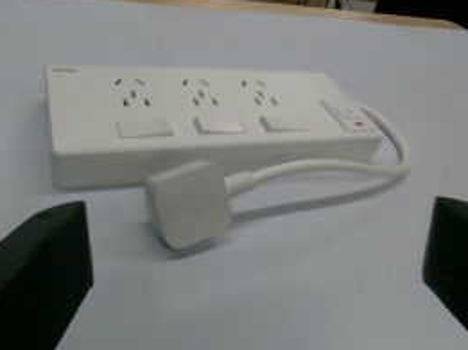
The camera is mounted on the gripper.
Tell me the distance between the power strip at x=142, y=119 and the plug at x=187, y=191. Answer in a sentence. In the real scene, the power strip at x=142, y=119 and the plug at x=187, y=191 are separated by 0.066 m, point to point.
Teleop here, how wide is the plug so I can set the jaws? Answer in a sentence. The true width of the plug is 0.039 m.
